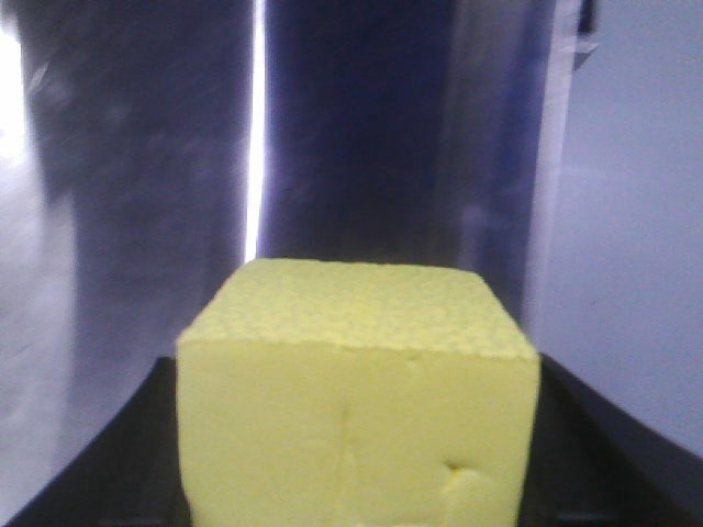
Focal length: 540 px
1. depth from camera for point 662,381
Measured from the camera, point 662,381 is 0.901 meters away.
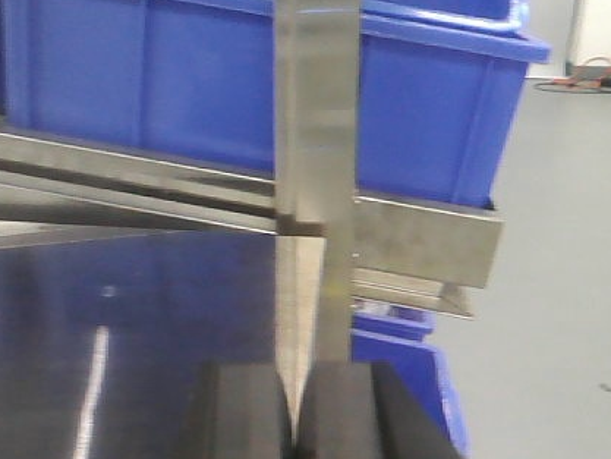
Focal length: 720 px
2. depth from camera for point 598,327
Measured from the camera, point 598,327 is 1.814 meters away.
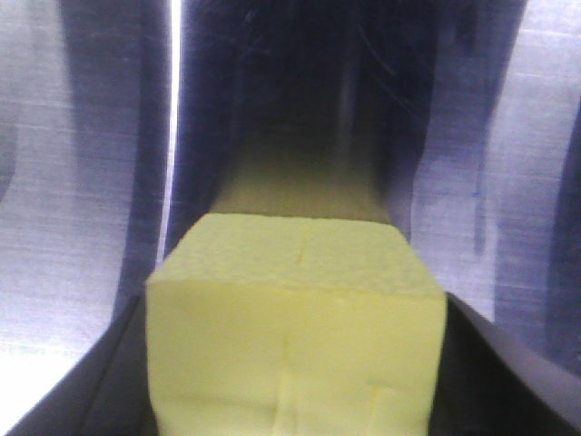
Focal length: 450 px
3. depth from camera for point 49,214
Measured from the camera, point 49,214 is 0.144 meters away.
